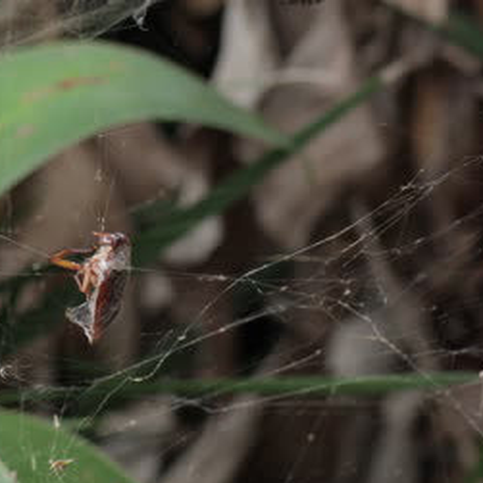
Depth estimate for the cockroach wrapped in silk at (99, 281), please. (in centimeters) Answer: 25.2 centimeters.
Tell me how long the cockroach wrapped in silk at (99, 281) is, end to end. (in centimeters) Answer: 2.0 centimeters.
